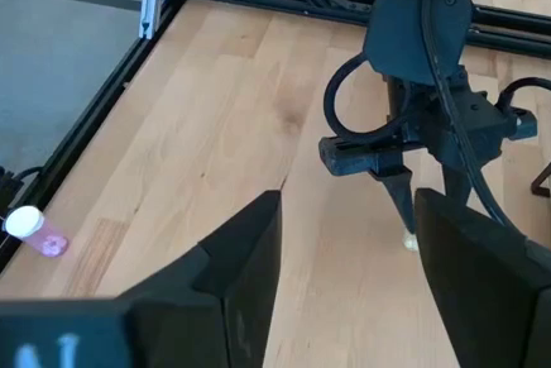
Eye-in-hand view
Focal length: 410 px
Q: how far in front of the tool tip is the small white cylindrical bottle near (28, 226), along the approach
(in centimetres) Format: JSON
A: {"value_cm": 20.1}
Q: To aim straight at the small white cylindrical bottle near (28, 226), how far up or down in the gripper frame should the gripper travel? (in centimetres) Format: JSON Count down as positive.
A: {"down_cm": 14.0}
Q: Give the lateral move that would center the gripper on the small white cylindrical bottle near (28, 226). (in centimetres) Format: JSON Use signs: + is left.
A: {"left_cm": 25.8}
